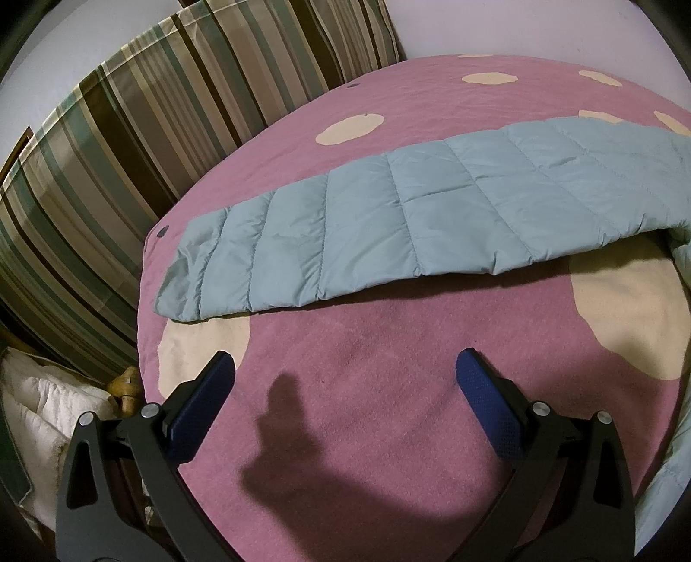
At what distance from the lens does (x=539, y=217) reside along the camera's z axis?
10.8 centimetres

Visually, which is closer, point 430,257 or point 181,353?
point 430,257

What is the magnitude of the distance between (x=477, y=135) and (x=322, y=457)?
245 millimetres

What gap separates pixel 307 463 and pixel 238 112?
2.228 feet

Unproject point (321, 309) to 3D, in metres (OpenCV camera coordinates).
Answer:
(-0.013, 0.015, 0.141)

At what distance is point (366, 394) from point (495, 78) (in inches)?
22.03

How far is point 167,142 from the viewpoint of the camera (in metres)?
0.431

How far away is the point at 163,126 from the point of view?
404mm

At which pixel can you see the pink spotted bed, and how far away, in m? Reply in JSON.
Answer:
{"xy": [389, 411], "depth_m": 0.099}

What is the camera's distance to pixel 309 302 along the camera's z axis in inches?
5.51

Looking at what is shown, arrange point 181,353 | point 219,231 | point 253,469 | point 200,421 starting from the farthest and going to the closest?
point 219,231
point 181,353
point 253,469
point 200,421

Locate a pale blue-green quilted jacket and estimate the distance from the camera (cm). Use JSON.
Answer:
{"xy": [389, 216], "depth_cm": 15.1}

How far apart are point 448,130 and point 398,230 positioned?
19.2 cm

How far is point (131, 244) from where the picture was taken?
47.5 cm

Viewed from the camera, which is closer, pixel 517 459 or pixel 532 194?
pixel 517 459

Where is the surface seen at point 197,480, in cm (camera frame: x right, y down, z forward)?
(-8.0, 10.7, 9.6)

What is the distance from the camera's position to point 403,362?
0.359 feet

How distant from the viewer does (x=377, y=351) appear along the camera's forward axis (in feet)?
0.384

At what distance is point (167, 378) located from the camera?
149 mm
